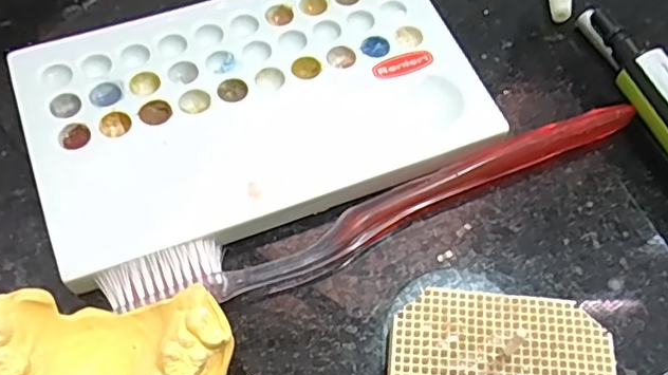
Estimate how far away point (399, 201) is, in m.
0.19
